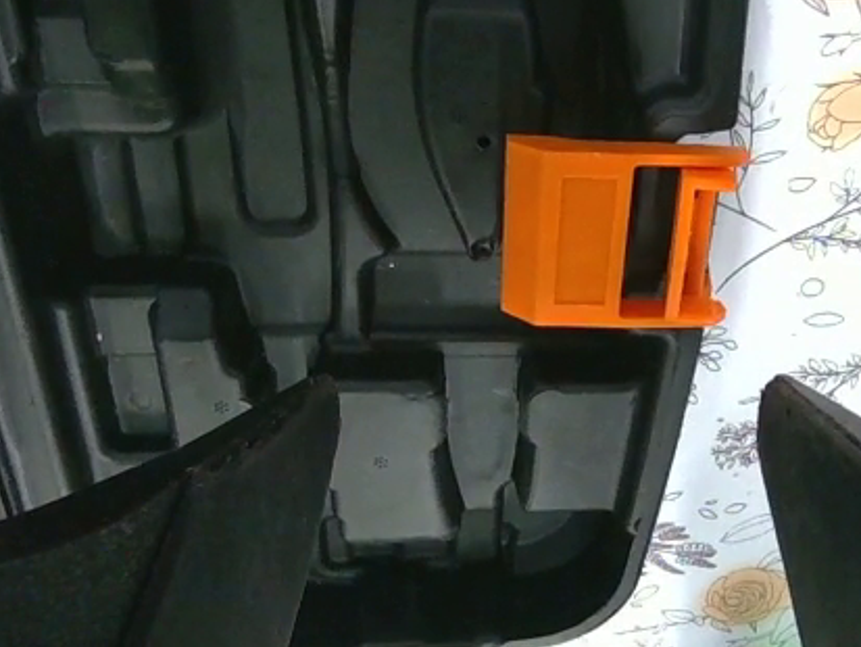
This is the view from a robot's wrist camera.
Q: Where does the tool case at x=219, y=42 sit laterally compared with the fingertips? Answer in a sentence.
A: Laterally, the tool case lies away from the gripper tips by 0.064 meters left.
Q: How much farther forward along the approach axis is the tool case than the fingertips? Answer in a sentence.
A: The tool case lies ahead of the gripper tips, along the gripper axis, by 0.057 meters.
